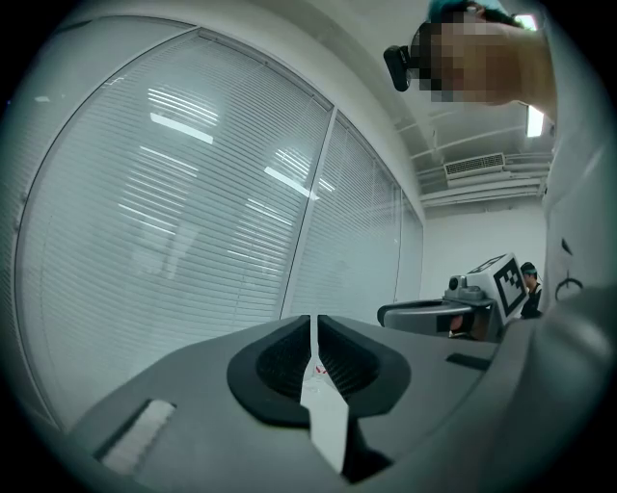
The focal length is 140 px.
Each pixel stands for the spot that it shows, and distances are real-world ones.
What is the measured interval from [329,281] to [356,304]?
289 mm

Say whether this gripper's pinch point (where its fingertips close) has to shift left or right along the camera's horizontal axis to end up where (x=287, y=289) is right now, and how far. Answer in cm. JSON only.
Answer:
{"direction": "left", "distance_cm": 9.1}

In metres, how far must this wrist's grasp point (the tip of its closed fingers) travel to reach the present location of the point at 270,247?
0.441

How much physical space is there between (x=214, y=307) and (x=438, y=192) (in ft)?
9.966

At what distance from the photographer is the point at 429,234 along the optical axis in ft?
6.684

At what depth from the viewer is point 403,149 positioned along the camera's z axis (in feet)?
5.817

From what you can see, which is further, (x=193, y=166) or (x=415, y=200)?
(x=415, y=200)

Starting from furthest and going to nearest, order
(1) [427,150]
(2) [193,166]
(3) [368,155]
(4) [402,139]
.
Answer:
1. (4) [402,139]
2. (1) [427,150]
3. (3) [368,155]
4. (2) [193,166]

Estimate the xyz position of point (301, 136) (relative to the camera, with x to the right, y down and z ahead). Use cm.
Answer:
(-4.2, -53.6, 61.1)

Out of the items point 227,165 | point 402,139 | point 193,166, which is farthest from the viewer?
point 402,139

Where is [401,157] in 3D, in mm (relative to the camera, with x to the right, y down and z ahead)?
(1270, -1229, 1639)

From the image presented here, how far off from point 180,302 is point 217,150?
506mm

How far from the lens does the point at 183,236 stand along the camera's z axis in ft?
1.145

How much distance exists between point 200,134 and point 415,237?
2297 mm

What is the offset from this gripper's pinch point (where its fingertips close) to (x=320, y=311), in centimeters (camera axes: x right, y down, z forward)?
(4.3, 26.0, 54.6)

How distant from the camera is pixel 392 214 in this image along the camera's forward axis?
4.091 feet

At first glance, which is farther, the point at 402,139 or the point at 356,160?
the point at 402,139

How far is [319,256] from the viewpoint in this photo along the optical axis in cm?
66.6

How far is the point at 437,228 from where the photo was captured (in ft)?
6.564

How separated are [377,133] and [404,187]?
70.4 cm

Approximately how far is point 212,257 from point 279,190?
34.2cm

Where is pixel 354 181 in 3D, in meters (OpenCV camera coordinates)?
(0.292, -0.424, 0.890)

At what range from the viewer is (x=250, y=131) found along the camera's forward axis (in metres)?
0.463

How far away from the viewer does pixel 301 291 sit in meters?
0.596

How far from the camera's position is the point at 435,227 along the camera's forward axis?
6.640 ft

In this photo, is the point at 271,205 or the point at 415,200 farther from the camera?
the point at 415,200

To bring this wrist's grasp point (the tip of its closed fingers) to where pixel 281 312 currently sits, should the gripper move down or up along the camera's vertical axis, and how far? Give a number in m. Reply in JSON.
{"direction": "down", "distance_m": 0.198}
